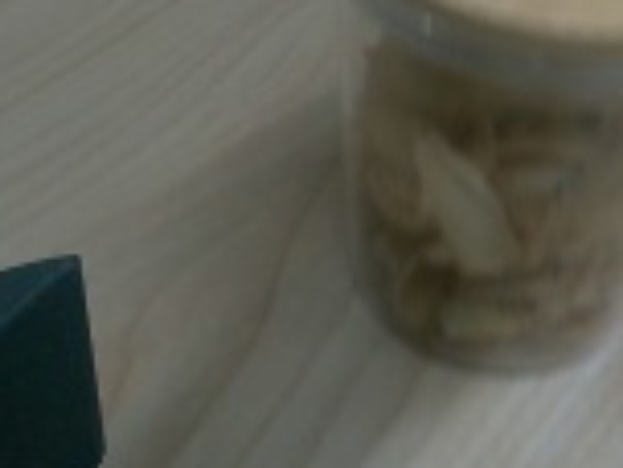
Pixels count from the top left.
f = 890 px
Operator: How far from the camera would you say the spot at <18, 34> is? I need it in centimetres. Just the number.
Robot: 23.6
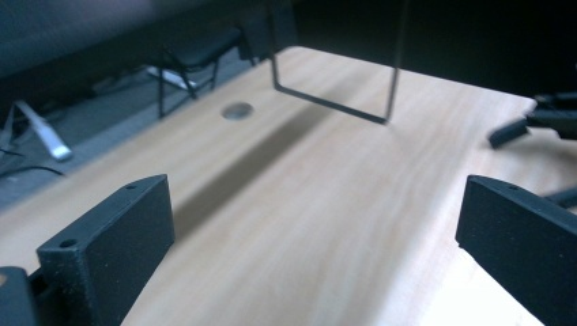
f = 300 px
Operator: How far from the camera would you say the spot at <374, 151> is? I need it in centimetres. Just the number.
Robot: 34.3
